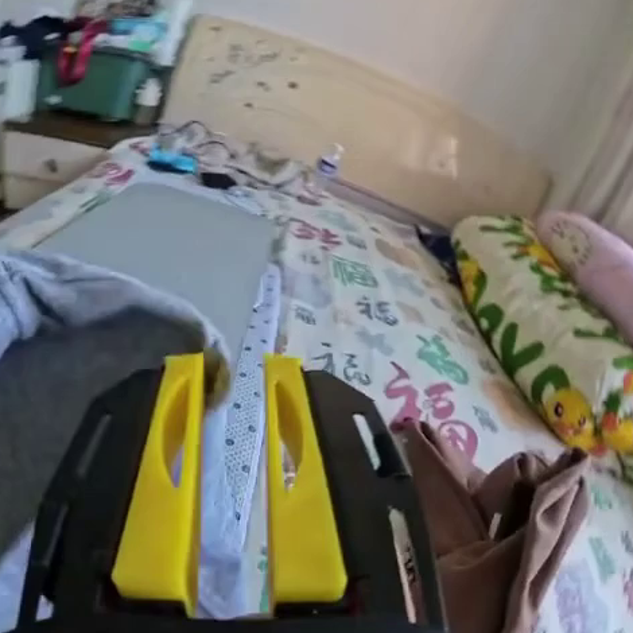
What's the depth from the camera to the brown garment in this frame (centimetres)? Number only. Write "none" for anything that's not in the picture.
46

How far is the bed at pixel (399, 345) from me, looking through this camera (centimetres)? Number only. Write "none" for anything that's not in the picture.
99

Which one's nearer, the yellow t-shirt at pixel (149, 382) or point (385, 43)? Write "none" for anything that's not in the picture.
none

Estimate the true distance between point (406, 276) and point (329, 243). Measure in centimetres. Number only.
31

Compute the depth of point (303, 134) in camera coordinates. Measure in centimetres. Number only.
207

